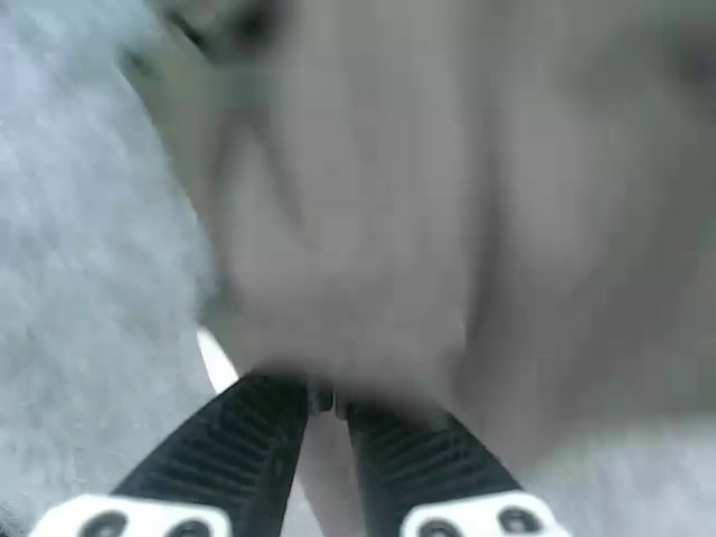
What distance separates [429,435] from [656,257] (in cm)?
8.6

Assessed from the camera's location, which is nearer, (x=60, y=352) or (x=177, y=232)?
(x=177, y=232)

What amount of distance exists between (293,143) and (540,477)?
0.14 meters

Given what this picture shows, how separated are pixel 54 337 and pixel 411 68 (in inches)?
5.53

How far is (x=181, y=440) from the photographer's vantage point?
0.297 ft

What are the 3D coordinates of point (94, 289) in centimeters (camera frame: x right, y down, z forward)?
(-8.4, 0.6, 15.6)

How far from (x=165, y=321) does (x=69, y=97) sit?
0.226 feet

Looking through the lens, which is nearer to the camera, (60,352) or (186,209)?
(186,209)

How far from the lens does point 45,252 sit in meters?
0.15

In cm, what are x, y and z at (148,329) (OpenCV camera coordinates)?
(-7.1, 1.9, 16.2)

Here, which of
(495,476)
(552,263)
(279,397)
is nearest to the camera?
(495,476)

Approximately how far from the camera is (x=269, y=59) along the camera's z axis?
0.11m

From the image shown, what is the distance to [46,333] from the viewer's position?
0.540ft

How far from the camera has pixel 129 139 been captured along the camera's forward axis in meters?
0.13

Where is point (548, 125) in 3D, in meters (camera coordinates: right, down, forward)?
(0.043, -0.034, 0.121)

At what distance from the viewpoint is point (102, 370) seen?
171 mm

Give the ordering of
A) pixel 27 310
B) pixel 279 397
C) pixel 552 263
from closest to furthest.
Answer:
pixel 279 397
pixel 552 263
pixel 27 310

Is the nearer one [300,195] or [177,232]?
[300,195]

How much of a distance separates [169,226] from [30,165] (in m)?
0.04

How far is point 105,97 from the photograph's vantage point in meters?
0.13

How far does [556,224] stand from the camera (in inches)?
5.21

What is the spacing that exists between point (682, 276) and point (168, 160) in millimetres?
144

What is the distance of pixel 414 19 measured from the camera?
10.9cm
